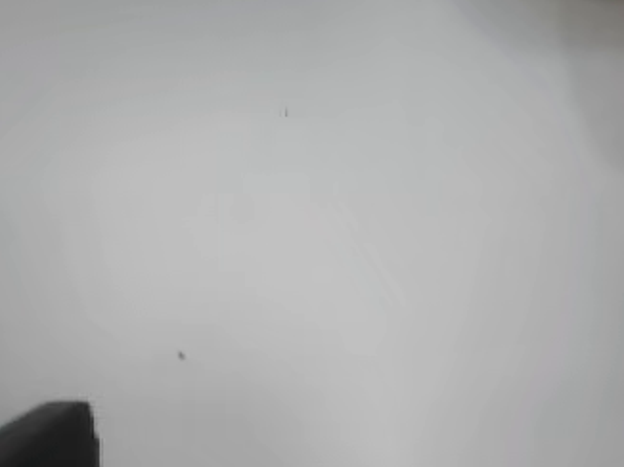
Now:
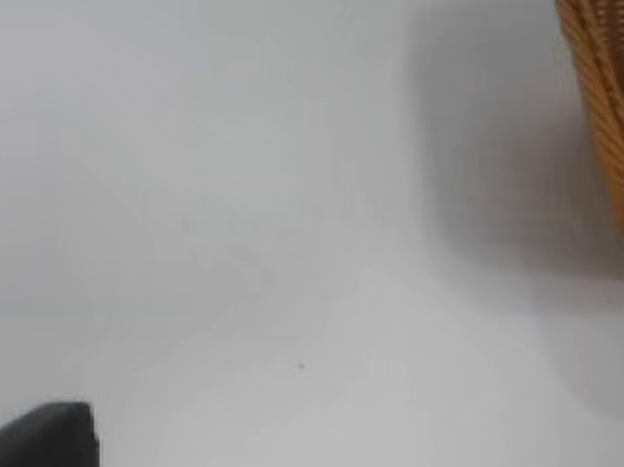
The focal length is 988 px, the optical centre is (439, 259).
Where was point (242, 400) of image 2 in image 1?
[221, 148]
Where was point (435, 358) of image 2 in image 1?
[446, 101]
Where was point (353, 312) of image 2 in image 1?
[349, 40]
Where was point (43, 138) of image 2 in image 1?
out of view
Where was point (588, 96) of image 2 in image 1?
out of view
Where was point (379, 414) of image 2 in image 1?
[381, 168]
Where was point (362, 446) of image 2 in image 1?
[361, 206]
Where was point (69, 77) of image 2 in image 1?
out of view
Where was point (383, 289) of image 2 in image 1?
[386, 11]
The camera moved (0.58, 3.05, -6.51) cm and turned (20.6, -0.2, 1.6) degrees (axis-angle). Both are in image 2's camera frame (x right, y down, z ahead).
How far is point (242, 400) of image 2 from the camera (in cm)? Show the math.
In image 1: (221, 148)
Lens distortion: small
With the camera's turn undone = (221, 148) rotated by (-20.6, 0.2, -1.6) degrees = (221, 515)
Shift in y = 515 - 400 = 115 px
Pixels from centre = 515 - 259 = 256 px
Depth = (focal length * move down - pixels from centre * move ahead) / shift = (988 * 3.05 - 256 * (-6.51)) / 115 = (3013.4 - (-1666.56)) / 115 = 4679.96 / 115 = 40.7 cm
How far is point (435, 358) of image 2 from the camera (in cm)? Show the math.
In image 1: (446, 101)
Lens distortion: small
With the camera's turn undone = (446, 101) rotated by (-20.6, 0.2, -1.6) degrees = (450, 460)
Shift in y = 460 - 358 = 102 px
Pixels from centre = 460 - 259 = 201 px
Depth = (focal length * move down - pixels from centre * move ahead) / shift = (988 * 3.05 - 201 * (-6.51)) / 102 = (3013.4 - (-1308.51)) / 102 = 4321.91 / 102 = 42.4 cm
